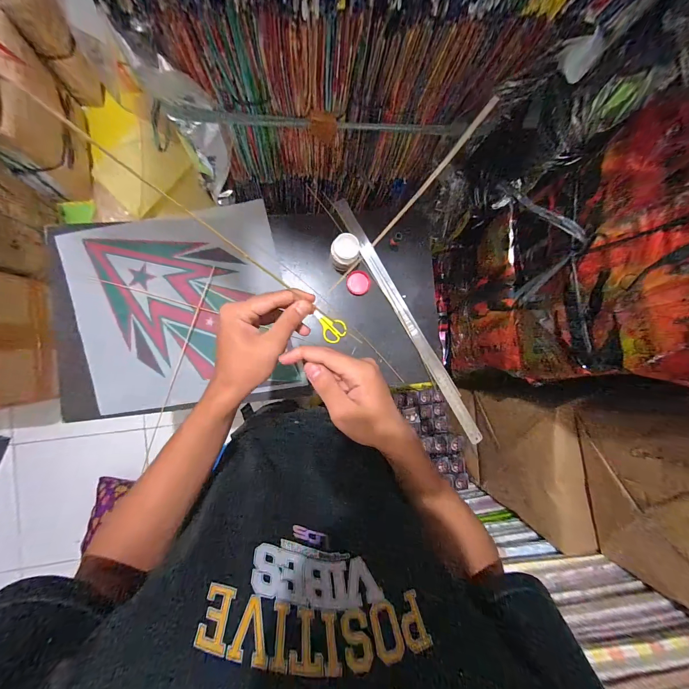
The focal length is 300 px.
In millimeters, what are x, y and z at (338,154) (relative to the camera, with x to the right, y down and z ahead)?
(-13, -401, 631)

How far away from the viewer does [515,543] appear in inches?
32.34

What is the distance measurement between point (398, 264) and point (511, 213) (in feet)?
0.915

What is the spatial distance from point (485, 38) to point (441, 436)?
110.2 cm

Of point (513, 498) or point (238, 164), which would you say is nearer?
point (238, 164)

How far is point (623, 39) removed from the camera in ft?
1.529

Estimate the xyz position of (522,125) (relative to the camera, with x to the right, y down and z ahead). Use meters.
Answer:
(0.399, -0.491, 0.671)

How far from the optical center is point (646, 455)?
0.587 meters

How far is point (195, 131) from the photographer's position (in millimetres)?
530

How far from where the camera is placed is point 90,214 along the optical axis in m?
1.324

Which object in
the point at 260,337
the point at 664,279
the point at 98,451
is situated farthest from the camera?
the point at 98,451

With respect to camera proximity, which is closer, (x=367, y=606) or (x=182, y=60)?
(x=367, y=606)

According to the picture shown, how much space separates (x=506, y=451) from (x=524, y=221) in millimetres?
671

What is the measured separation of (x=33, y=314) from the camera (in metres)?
1.004

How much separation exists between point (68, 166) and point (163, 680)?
1.635 metres

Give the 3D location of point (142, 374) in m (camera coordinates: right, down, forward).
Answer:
(-0.465, 0.070, 0.689)

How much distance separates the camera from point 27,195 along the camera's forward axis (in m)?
1.107

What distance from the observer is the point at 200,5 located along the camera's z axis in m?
0.339

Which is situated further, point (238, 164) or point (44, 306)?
point (44, 306)

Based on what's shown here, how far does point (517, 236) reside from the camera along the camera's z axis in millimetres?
667

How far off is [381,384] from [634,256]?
399 mm

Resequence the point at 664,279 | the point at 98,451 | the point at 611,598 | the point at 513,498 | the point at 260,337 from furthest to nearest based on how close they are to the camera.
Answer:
the point at 98,451, the point at 513,498, the point at 611,598, the point at 664,279, the point at 260,337

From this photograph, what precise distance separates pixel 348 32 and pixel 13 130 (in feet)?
4.264
